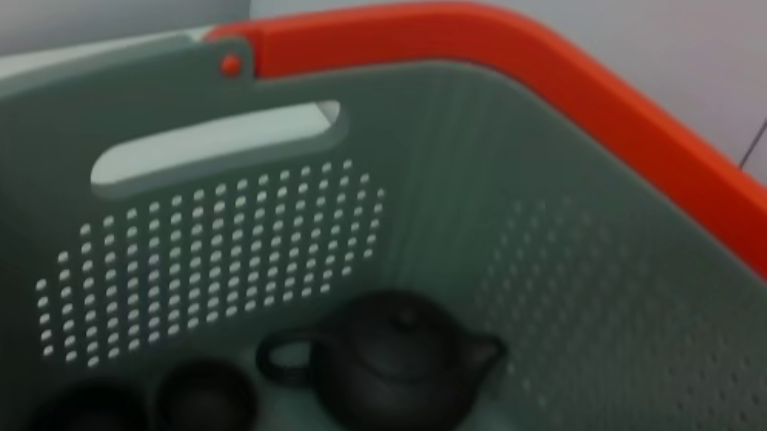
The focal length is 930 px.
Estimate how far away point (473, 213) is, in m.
0.432
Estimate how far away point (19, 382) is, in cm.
39.4
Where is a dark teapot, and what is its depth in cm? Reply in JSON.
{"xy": [391, 367], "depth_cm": 42.5}
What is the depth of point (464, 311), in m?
0.462
